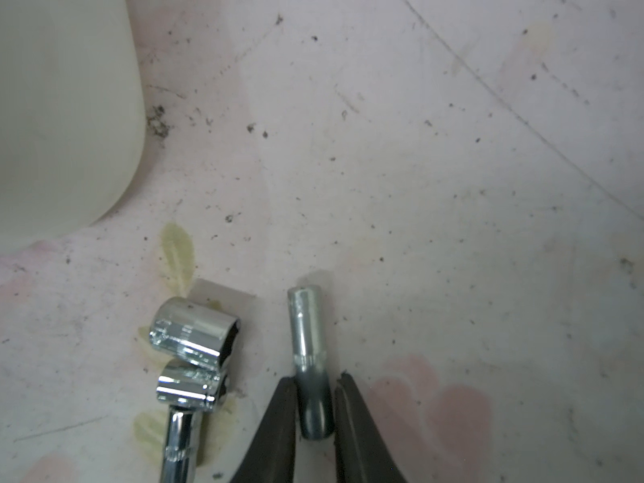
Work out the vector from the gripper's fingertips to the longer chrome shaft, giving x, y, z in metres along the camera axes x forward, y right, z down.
(-0.003, -0.046, 0.016)
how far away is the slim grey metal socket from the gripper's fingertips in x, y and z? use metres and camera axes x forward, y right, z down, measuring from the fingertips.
(-0.002, -0.002, -0.021)
